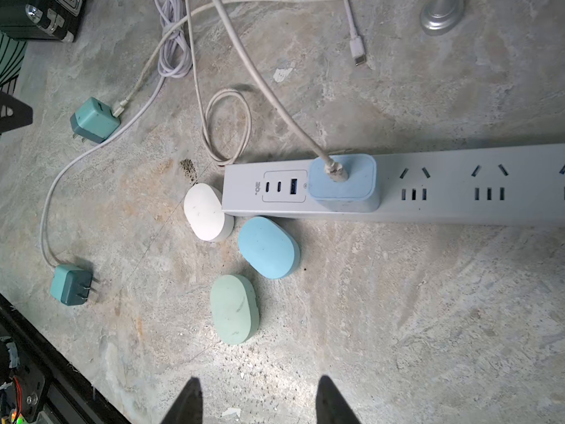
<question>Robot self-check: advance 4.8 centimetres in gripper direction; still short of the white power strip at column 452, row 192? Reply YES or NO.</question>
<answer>YES.</answer>
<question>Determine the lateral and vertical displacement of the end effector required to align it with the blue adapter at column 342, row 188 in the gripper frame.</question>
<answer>5.5 centimetres to the right, 3.1 centimetres up.</answer>
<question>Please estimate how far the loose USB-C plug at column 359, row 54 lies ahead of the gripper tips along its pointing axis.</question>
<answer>23.2 centimetres.</answer>
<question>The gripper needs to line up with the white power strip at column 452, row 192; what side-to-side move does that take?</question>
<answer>13.3 centimetres to the right.</answer>
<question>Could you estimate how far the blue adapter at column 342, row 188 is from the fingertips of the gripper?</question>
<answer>12.5 centimetres.</answer>
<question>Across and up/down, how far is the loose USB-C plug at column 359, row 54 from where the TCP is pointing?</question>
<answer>9.4 centimetres to the right, 10.8 centimetres up.</answer>
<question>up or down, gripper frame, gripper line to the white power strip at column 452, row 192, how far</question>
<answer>2.5 centimetres up.</answer>
